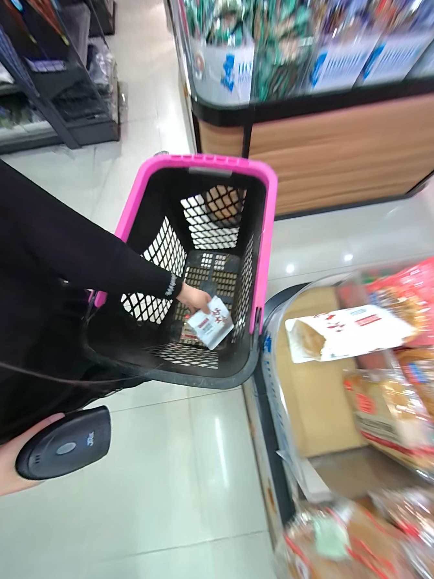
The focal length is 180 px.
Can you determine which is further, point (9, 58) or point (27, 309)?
point (9, 58)

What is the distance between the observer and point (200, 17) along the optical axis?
23.37 inches

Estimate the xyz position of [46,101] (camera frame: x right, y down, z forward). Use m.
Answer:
(-1.397, -1.539, 1.493)

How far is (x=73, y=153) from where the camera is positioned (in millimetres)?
1828

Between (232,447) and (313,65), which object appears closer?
(313,65)

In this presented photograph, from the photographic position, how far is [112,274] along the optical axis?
34.9 cm

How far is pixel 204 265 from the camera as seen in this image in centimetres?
92.1

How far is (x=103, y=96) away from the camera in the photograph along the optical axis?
1.630m

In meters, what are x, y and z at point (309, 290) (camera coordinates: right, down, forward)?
(0.200, 0.002, 0.393)

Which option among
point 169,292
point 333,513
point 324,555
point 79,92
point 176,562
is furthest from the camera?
point 79,92

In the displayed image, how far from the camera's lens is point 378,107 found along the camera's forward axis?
2.329 ft

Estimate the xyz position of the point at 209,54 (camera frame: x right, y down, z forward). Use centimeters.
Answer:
(-2.4, -73.4, 57.1)

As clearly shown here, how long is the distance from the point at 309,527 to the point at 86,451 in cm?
29.5

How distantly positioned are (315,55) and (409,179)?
1.111 m

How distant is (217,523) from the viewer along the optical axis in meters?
0.939

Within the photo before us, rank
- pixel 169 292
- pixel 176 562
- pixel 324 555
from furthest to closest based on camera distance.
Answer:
pixel 176 562
pixel 169 292
pixel 324 555

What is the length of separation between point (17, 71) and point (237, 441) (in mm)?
2985

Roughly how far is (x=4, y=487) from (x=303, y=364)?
44.4cm

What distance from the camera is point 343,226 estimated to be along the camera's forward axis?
4.673ft

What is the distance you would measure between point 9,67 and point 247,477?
3142 mm

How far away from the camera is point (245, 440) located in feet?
4.049

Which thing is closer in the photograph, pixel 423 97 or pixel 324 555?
pixel 324 555

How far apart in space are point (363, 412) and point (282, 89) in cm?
99.6
